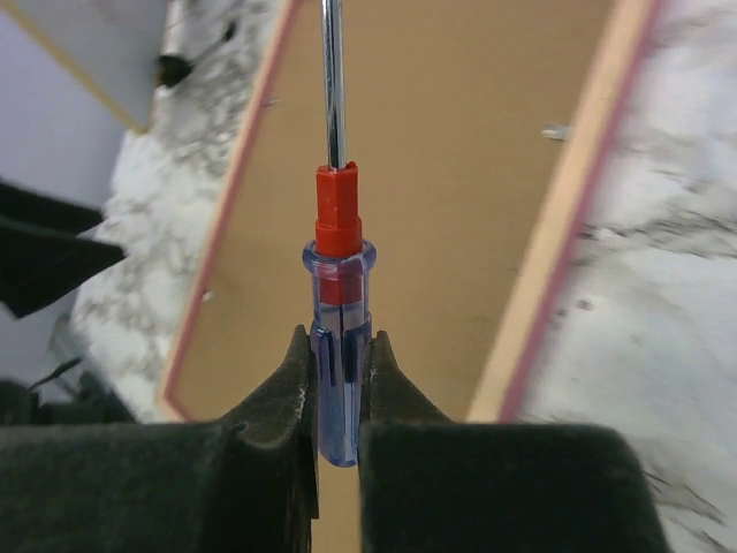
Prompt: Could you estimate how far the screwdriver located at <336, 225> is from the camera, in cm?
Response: 11.7 cm

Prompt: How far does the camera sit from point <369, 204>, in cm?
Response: 32.1 cm

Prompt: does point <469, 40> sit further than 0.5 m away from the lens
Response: no

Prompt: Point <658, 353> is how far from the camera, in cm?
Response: 20.1 cm

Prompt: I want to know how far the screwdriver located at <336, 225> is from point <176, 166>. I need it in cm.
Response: 52.4 cm

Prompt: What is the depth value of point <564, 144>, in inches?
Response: 9.3 in

